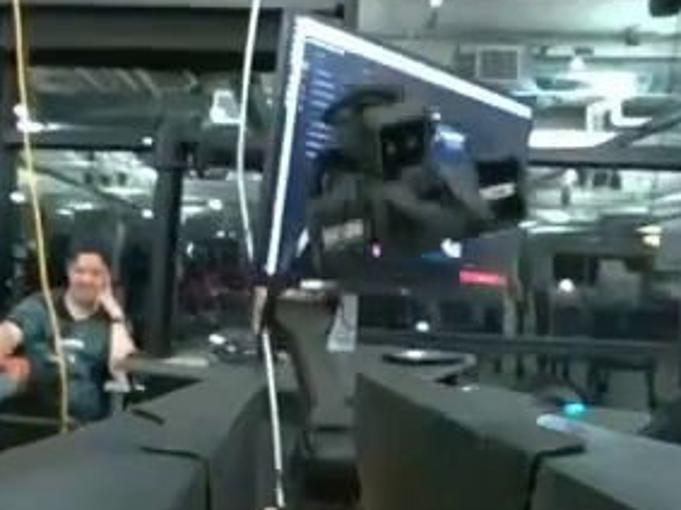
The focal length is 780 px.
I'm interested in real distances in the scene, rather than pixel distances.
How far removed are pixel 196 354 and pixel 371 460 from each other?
1413 millimetres

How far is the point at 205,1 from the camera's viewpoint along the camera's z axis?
2.683 m

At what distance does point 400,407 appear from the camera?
0.294 feet

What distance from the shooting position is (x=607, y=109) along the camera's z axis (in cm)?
242.5

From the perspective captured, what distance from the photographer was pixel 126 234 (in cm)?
286.6

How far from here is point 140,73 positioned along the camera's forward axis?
2.837 m

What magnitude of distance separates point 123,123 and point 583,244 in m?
1.662

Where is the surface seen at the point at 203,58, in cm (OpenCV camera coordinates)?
(-50.8, -71.7, 283.0)

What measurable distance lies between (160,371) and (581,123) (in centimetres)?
160.9

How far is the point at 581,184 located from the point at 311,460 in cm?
202.9

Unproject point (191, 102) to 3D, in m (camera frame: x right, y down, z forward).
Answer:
(-0.555, -0.562, 2.838)

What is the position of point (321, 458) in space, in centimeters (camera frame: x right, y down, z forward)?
(-2.1, 20.4, 77.8)

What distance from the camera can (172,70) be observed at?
2.835m

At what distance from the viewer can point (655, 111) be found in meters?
2.417

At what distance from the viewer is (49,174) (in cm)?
285.6

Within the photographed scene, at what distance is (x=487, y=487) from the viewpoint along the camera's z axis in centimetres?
7.1

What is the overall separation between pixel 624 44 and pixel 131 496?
101.74 inches
